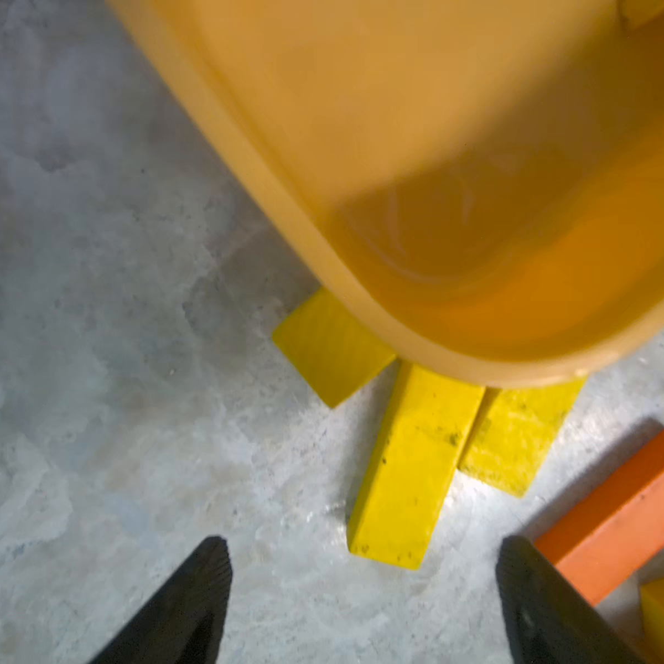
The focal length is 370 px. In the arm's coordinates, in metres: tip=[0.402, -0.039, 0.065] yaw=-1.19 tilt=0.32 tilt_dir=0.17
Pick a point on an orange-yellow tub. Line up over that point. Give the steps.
Orange-yellow tub: at (519, 169)
Going straight down, the gripper lands at: (355, 450)
Offset right in the picture ≈ 0.060 m
Offset up in the picture ≈ 0.099 m
Picture right, in the arm's axes = (cos(yaw), sin(yaw)) = (cos(-1.19), sin(-1.19)) = (0.372, -0.928)
Picture up, in the arm's axes = (-sin(yaw), cos(yaw)) = (0.928, 0.372)
Move = offset right × picture right + offset up × picture up = 0.060 × (0.372, -0.928) + 0.099 × (0.928, 0.372) = (0.114, -0.019) m
Goal = tip + move = (0.402, -0.039) + (0.114, -0.019) = (0.516, -0.058) m
Distance to move = √(0.114² + (-0.019)²) = 0.116 m
Lined up before moving (within 0.02 m)? 0.116 ≥ 0.02, so no
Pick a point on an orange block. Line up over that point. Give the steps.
Orange block: at (659, 492)
Going straight down, the gripper lands at: (355, 450)
Offset right in the picture ≈ 0.121 m
Offset up in the picture ≈ -0.016 m
Picture right, in the arm's axes = (cos(yaw), sin(yaw)) = (cos(-1.19), sin(-1.19)) = (0.372, -0.928)
Picture up, in the arm's axes = (-sin(yaw), cos(yaw)) = (0.928, 0.372)
Move = offset right × picture right + offset up × picture up = 0.121 × (0.372, -0.928) + (-0.016) × (0.928, 0.372) = (0.030, -0.118) m
Goal = tip + move = (0.402, -0.039) + (0.030, -0.118) = (0.432, -0.157) m
Distance to move = √(0.030² + (-0.118)²) = 0.122 m
Lined up before moving (within 0.02 m)? 0.122 ≥ 0.02, so no
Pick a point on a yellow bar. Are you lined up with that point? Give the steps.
Yellow bar: at (431, 413)
Going straight down, the gripper lands at: (355, 450)
Offset right in the picture ≈ 0.027 m
Offset up in the picture ≈ 0.018 m
Picture right, in the arm's axes = (cos(yaw), sin(yaw)) = (cos(-1.19), sin(-1.19)) = (0.372, -0.928)
Picture up, in the arm's axes = (-sin(yaw), cos(yaw)) = (0.928, 0.372)
Move = offset right × picture right + offset up × picture up = 0.027 × (0.372, -0.928) + 0.018 × (0.928, 0.372) = (0.027, -0.018) m
Goal = tip + move = (0.402, -0.039) + (0.027, -0.018) = (0.429, -0.057) m
Distance to move = √(0.027² + (-0.018)²) = 0.032 m
Lined up (within 0.02 m)? 0.032 ≥ 0.02, so no
